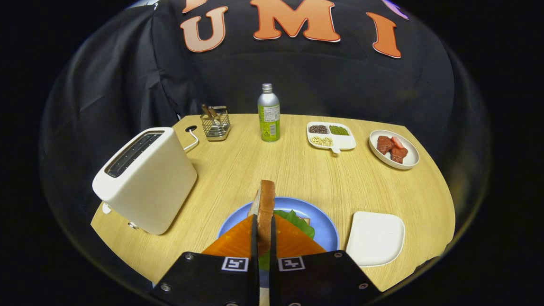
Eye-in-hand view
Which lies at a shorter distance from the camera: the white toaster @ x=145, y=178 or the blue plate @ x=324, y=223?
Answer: The white toaster
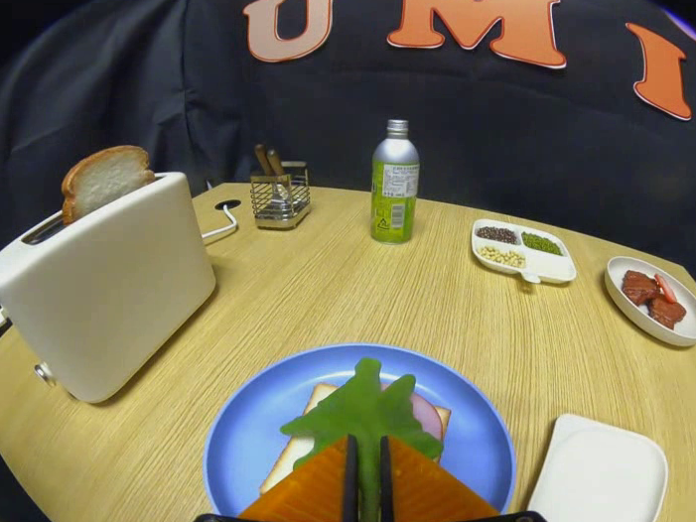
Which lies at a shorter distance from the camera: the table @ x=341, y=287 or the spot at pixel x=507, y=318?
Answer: The spot at pixel x=507, y=318
